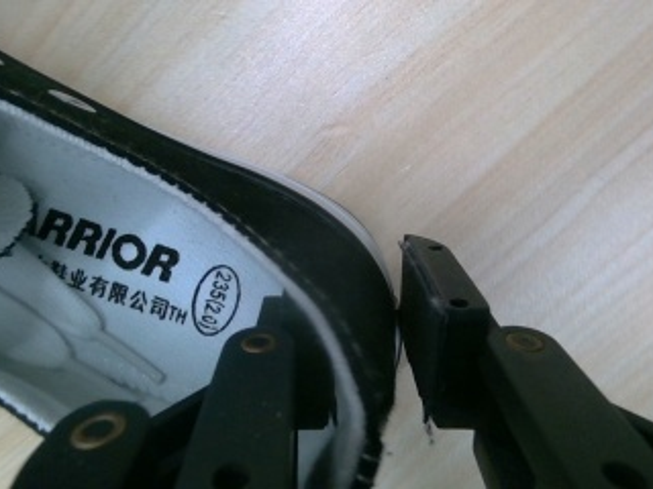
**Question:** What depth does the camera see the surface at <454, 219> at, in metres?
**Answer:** Around 0.13 m.

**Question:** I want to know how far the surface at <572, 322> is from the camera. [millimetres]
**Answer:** Around 133 mm.

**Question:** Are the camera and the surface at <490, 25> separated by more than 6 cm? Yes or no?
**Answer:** Yes.

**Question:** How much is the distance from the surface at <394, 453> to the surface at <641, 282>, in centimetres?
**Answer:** Around 9 cm.

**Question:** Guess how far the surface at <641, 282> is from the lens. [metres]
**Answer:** Around 0.13 m.

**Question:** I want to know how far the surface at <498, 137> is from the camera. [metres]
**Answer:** Around 0.13 m.

